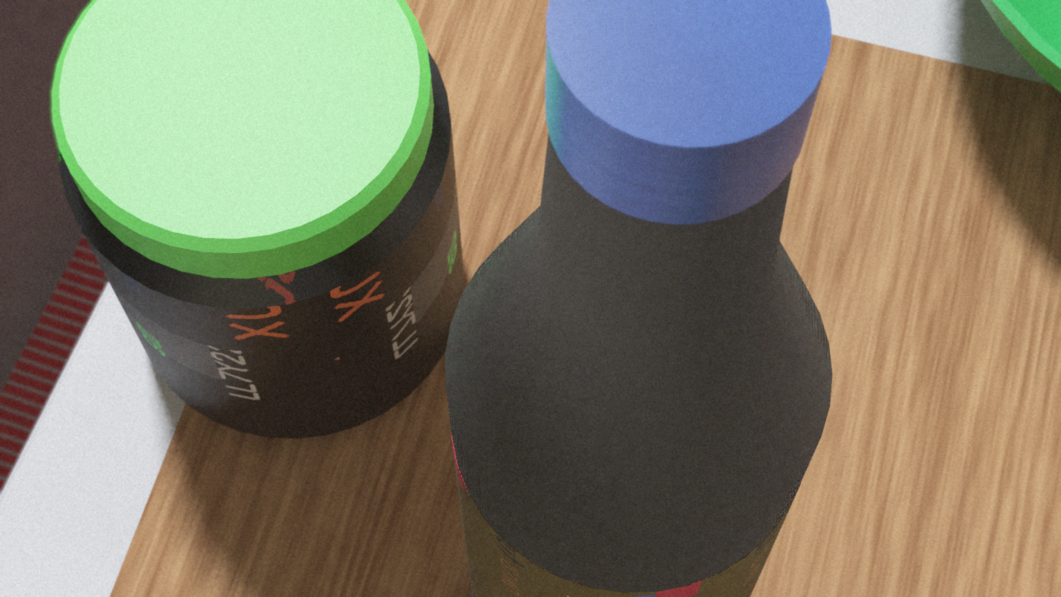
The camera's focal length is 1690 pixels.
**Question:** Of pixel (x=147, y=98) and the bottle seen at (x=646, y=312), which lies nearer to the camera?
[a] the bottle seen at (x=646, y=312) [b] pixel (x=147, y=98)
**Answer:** a

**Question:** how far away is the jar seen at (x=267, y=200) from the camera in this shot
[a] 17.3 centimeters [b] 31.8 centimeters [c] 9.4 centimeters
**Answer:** b

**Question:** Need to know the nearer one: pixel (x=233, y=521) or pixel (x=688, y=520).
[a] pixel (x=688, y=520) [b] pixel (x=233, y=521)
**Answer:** a

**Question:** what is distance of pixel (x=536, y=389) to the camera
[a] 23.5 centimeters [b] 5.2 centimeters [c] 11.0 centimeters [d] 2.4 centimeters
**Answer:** a

